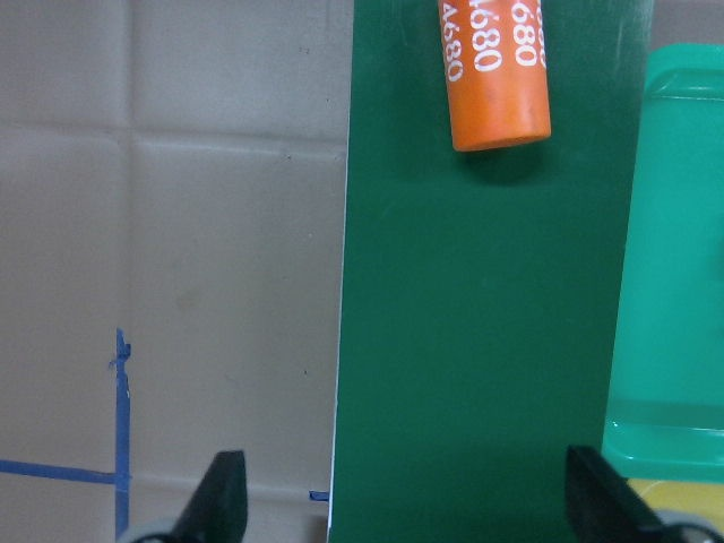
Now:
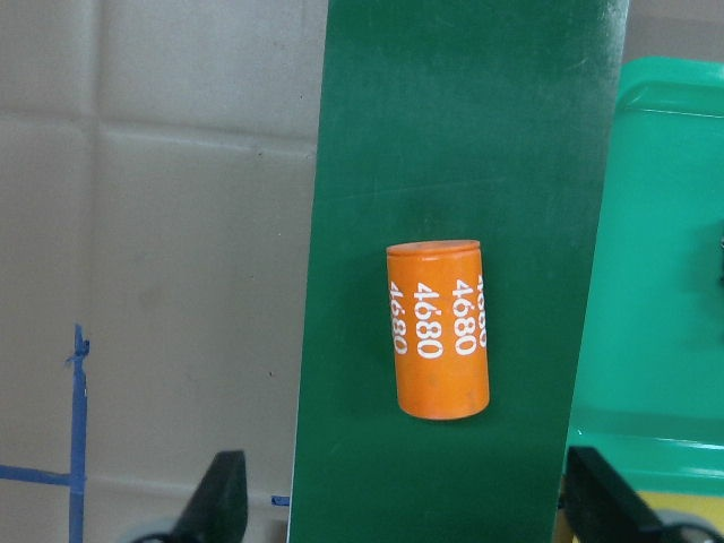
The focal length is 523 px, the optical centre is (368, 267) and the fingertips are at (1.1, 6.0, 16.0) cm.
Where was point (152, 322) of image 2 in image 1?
[190, 325]
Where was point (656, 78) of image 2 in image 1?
[684, 65]
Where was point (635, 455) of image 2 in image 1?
[672, 445]
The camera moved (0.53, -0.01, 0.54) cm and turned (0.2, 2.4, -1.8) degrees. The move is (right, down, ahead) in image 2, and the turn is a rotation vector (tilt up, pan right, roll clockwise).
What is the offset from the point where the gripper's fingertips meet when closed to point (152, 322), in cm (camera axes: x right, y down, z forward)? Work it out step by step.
Match in image 1: (190, 325)
Lens distortion: small, but there's too little parallax to triangulate reliably
Depth by eye ≈ 35.3 cm
Right of the camera = (x - centre x) × depth / focal length = (152 - 368) × 35.3 / 523 = -14.6 cm
Down from the camera = (y - centre y) × depth / focal length = (322 - 267) × 35.3 / 523 = 3.7 cm
From the fingertips = (right, down, depth) - fingertips = (-14.6, 3.7, 35.3) - (1.1, 6.0, 16.0) = (-15.7, -2.3, 19.3) cm
Is that point where the fingertips would close? no
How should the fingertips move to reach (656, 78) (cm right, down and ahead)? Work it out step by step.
Match in image 1: (684, 65)
Lens distortion: small
Without the rotation = (684, 65) rotated by (-0.2, -2.4, 1.8) degrees = (660, 81)
Disparity in x = 660 - 656 = 4 px, too small to triangulate
Depth by eye ≈ 30.0 cm
Right of the camera = (x - centre x) × depth / focal length = (656 - 368) × 30.0 / 523 = 16.5 cm
Down from the camera = (y - centre y) × depth / focal length = (78 - 267) × 30.0 / 523 = -10.8 cm
From the fingertips = (right, down, depth) - fingertips = (16.5, -10.8, 30.0) - (1.1, 6.0, 16.0) = (15.4, -16.8, 14.0) cm
Is that point where the fingertips would close? no
